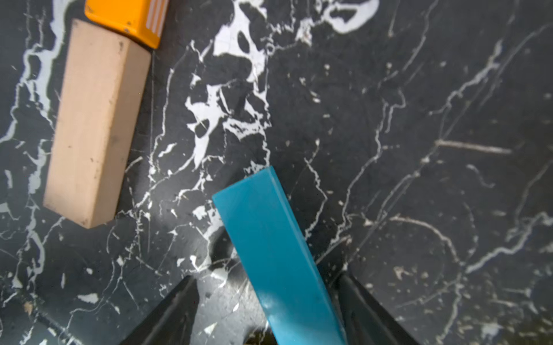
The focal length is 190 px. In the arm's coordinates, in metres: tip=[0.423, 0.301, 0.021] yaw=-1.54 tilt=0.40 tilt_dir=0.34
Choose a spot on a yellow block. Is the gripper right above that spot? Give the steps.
Yellow block: at (135, 17)
Spot straight below the gripper: (269, 284)
Gap right in the image ≈ -0.060 m
Gap up in the image ≈ 0.114 m
Image right, in the arm's axes = (cos(yaw), sin(yaw)) = (cos(-1.54), sin(-1.54)) = (0.031, -1.000)
Image up, in the arm's axes = (-sin(yaw), cos(yaw)) = (1.000, 0.031)
Move = gap right · image right + gap up · image up = -0.060 · (0.031, -1.000) + 0.114 · (1.000, 0.031) = (0.112, 0.064) m
Target = tip + move = (0.423, 0.301) + (0.112, 0.064) = (0.535, 0.365) m
Distance to move = √(0.112² + 0.064²) = 0.129 m
Lined up (within 0.02 m)? 0.129 ≥ 0.02, so no
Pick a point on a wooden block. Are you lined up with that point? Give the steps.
Wooden block: at (108, 62)
Spot straight below the gripper: (269, 284)
Gap right in the image ≈ -0.073 m
Gap up in the image ≈ 0.097 m
Image right, in the arm's axes = (cos(yaw), sin(yaw)) = (cos(-1.54), sin(-1.54)) = (0.031, -1.000)
Image up, in the arm's axes = (-sin(yaw), cos(yaw)) = (1.000, 0.031)
Move = gap right · image right + gap up · image up = -0.073 · (0.031, -1.000) + 0.097 · (1.000, 0.031) = (0.095, 0.076) m
Target = tip + move = (0.423, 0.301) + (0.095, 0.076) = (0.518, 0.377) m
Distance to move = √(0.095² + 0.076²) = 0.122 m
Lined up (within 0.02 m)? 0.122 ≥ 0.02, so no
